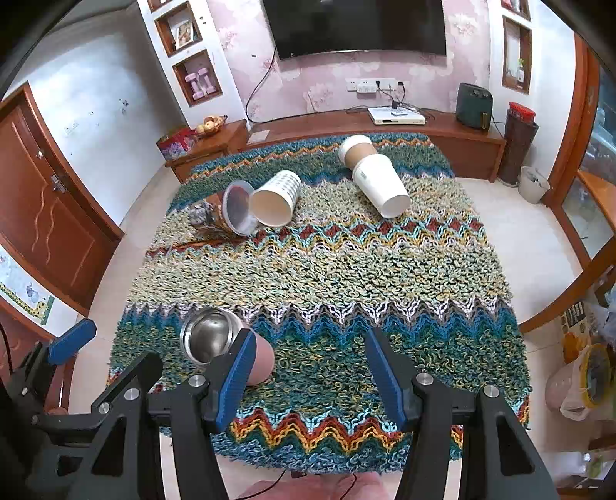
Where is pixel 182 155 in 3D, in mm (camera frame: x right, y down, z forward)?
(-785, -701, 1162)

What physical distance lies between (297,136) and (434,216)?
3.710 feet

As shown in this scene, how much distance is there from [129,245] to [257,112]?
1.50 metres

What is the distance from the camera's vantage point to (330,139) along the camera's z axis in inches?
20.38

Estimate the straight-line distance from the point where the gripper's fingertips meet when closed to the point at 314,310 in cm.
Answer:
15.9

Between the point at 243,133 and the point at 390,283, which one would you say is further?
the point at 243,133

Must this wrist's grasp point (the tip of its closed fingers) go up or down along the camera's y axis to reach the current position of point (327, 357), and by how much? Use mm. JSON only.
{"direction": "down", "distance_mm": 59}

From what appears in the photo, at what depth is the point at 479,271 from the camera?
0.27 m

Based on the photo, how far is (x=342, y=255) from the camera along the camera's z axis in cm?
32.1

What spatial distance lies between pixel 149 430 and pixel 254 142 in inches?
58.95

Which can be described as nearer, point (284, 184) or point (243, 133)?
point (284, 184)

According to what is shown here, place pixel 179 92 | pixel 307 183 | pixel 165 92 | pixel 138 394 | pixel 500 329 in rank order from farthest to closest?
1. pixel 165 92
2. pixel 179 92
3. pixel 307 183
4. pixel 500 329
5. pixel 138 394

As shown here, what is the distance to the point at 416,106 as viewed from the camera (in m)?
1.24

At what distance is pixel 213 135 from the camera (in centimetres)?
123.6

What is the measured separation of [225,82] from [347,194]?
143.0 centimetres

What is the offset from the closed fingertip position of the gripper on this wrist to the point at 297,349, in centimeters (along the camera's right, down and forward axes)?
(-1.7, 5.3, 13.4)

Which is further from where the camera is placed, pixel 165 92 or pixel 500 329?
pixel 165 92

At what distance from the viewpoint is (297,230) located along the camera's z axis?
1.171 ft

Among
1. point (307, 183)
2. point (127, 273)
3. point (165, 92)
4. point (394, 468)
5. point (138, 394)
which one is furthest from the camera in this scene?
point (165, 92)

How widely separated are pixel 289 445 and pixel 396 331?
0.17 metres

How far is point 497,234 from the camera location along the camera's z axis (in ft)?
3.33

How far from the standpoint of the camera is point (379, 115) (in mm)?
1132

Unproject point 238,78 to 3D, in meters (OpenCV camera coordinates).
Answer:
(-0.493, -1.292, 1.139)

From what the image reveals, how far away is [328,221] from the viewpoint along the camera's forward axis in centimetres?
36.3

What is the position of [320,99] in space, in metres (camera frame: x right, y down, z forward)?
(0.058, -1.158, 1.294)

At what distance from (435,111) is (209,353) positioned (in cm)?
182.4

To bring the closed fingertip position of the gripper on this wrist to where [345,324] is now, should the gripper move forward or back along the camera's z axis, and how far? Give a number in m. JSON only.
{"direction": "forward", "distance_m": 0.141}
